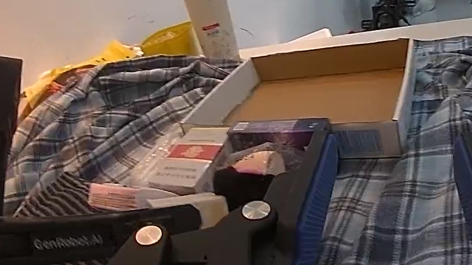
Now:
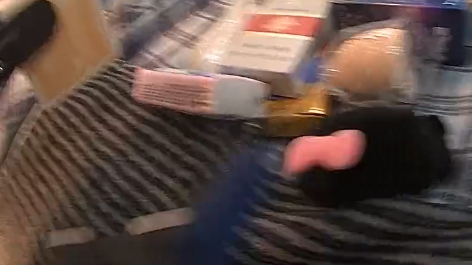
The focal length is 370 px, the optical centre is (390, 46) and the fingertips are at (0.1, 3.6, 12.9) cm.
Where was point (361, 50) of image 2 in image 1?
[240, 169]
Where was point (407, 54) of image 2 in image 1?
[275, 170]
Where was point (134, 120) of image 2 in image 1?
[88, 220]
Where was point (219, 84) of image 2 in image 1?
[141, 193]
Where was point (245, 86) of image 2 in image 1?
[162, 196]
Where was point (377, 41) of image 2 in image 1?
[252, 161]
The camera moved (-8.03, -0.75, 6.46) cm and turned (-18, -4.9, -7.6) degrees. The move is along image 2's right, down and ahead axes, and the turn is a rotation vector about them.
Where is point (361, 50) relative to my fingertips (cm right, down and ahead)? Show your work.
Match in image 1: (240, 169)
Lens distortion: too large to triangulate
Estimated depth ≈ 21.8 cm
Right of the camera = (x − centre x) × depth ÷ focal length = (361 − 390) × 21.8 ÷ 370 = -1.7 cm
Down from the camera = (y − centre y) × depth ÷ focal length = (50 − 46) × 21.8 ÷ 370 = 0.2 cm
Offset = (right, down, depth) − fingertips = (-1.7, 0.2, 21.8) − (0.1, 3.6, 12.9) = (-1.8, -3.4, 8.9) cm
Would closing now pinch that exact spot? no
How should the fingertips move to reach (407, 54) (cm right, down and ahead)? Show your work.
Match in image 1: (275, 170)
Lens distortion: too large to triangulate
Estimated depth ≈ 22.1 cm
Right of the camera = (x − centre x) × depth ÷ focal length = (407 − 390) × 22.1 ÷ 370 = 1.0 cm
Down from the camera = (y − centre y) × depth ÷ focal length = (54 − 46) × 22.1 ÷ 370 = 0.5 cm
Offset = (right, down, depth) − fingertips = (1.0, 0.5, 22.1) − (0.1, 3.6, 12.9) = (0.9, -3.1, 9.2) cm
Would closing now pinch that exact spot? no
